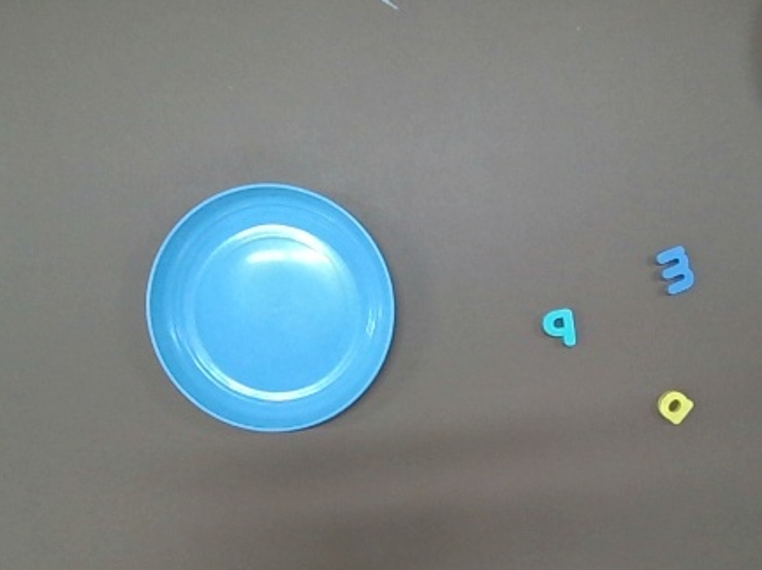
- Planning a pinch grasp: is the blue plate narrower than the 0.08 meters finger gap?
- No.
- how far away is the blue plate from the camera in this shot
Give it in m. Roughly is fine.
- Approximately 0.56 meters.
